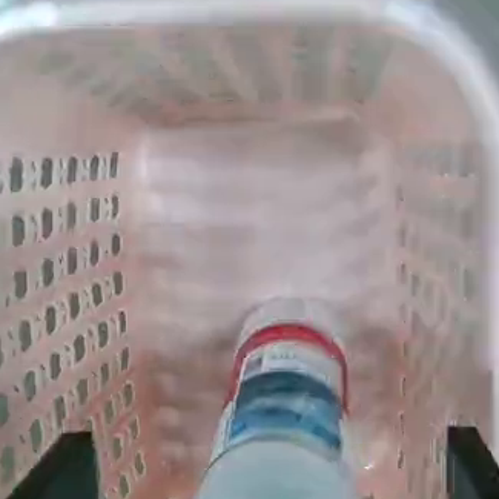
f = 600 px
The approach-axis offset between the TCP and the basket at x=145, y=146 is 18.3 cm.
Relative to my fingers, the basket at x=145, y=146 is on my left.
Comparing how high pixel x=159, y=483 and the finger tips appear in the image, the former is lower.
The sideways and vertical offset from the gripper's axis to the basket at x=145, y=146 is 8.3 cm to the left and 7.7 cm up.
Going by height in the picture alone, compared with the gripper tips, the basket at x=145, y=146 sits higher.
